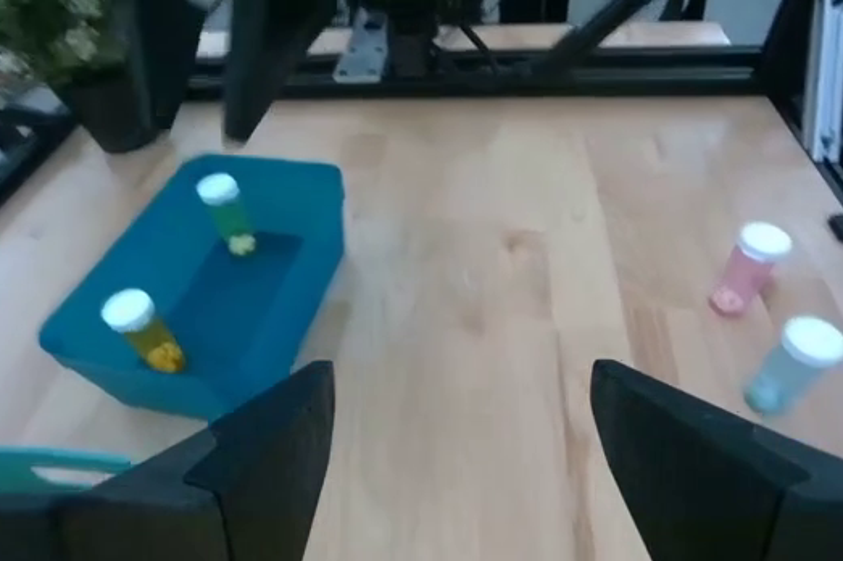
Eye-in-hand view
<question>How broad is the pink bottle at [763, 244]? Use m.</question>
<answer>0.028 m.</answer>
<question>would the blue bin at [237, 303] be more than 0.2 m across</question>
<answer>Nope.</answer>
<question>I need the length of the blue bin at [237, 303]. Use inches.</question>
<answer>7.9 in.</answer>
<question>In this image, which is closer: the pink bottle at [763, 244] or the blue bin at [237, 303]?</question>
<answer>The pink bottle.</answer>
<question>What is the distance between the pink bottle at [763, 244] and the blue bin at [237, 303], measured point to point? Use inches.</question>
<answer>13.5 in.</answer>
